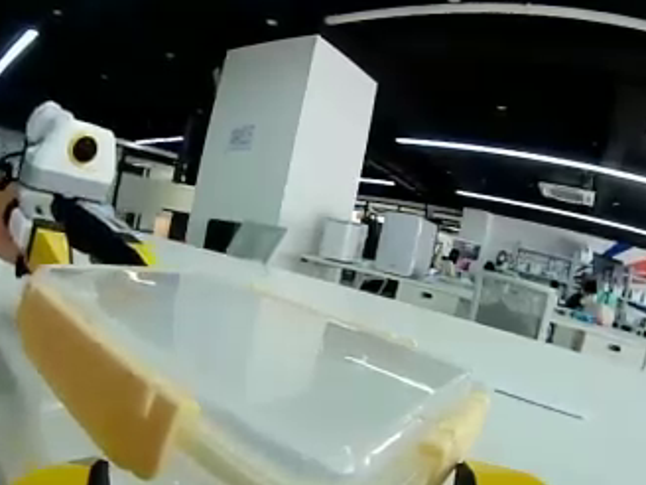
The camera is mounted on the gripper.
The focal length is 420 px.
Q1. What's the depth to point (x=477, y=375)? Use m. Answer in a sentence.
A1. From where the picture was taken, point (x=477, y=375) is about 0.500 m away.

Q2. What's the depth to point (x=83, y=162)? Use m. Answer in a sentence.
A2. From where the picture was taken, point (x=83, y=162) is about 0.299 m away.

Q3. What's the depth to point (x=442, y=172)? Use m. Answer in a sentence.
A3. From where the picture was taken, point (x=442, y=172) is about 5.975 m away.

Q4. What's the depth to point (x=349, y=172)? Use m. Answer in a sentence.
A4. From where the picture was taken, point (x=349, y=172) is about 3.990 m away.

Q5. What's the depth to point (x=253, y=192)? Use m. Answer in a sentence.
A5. From where the picture was taken, point (x=253, y=192) is about 3.520 m away.

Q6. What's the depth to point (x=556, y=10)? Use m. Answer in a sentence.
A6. From where the picture was taken, point (x=556, y=10) is about 2.244 m away.

